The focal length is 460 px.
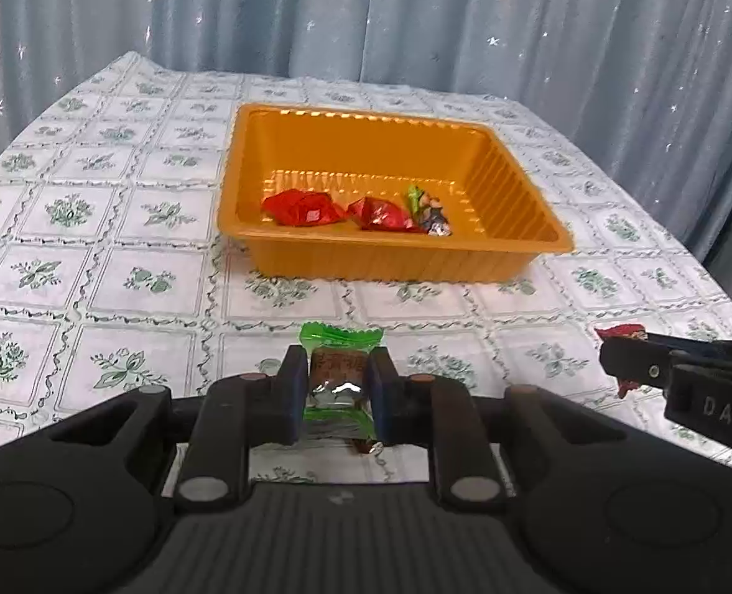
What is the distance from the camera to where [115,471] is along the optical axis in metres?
0.06

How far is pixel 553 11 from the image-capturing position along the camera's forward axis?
30.86 inches

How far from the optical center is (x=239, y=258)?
0.36 m

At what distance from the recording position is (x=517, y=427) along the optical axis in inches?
3.45

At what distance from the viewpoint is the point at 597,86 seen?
3.007 feet

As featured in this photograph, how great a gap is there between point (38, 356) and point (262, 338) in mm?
158

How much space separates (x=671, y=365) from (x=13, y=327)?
15.00 inches

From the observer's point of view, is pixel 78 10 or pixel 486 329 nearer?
pixel 486 329

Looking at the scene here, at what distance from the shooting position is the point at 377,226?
373mm

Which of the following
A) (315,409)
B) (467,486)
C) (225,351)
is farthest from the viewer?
(225,351)

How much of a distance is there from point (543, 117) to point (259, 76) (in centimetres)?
65.7

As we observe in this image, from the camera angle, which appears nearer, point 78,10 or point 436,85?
point 78,10

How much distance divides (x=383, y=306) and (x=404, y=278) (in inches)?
1.32

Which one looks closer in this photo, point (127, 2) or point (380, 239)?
point (380, 239)

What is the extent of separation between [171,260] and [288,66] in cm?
57.1

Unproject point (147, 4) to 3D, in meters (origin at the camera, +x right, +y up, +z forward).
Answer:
(-0.373, 0.494, 0.616)

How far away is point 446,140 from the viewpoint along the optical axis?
0.47m

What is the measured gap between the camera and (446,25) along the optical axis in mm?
776

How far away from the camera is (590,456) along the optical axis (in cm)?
6.7

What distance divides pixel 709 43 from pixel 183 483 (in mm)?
1458

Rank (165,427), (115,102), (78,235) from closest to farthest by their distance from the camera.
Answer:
1. (165,427)
2. (78,235)
3. (115,102)

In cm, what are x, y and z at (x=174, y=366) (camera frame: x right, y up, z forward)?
(-12.0, -4.6, 27.5)

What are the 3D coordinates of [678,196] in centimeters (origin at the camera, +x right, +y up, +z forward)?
(96.9, 27.5, 116.9)
